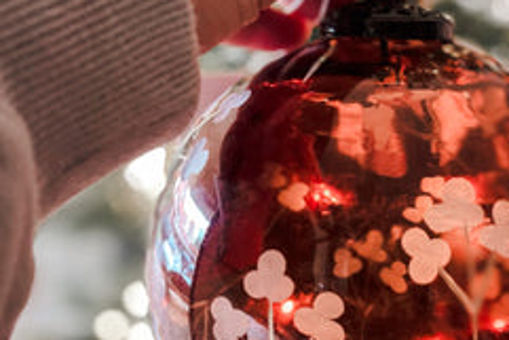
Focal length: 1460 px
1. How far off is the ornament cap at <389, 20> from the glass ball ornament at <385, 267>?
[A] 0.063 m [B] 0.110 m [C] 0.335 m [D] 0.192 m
[A]
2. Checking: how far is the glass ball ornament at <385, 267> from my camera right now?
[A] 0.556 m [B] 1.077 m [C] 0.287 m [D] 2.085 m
[C]
